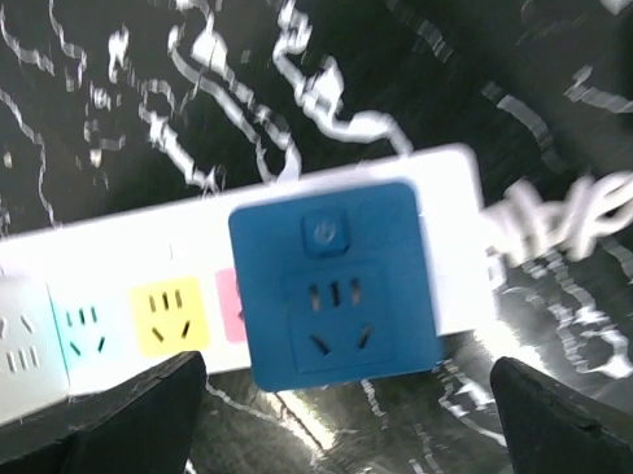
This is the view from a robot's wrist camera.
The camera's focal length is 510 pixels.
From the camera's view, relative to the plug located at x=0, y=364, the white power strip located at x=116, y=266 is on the right.
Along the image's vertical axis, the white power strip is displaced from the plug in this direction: up.
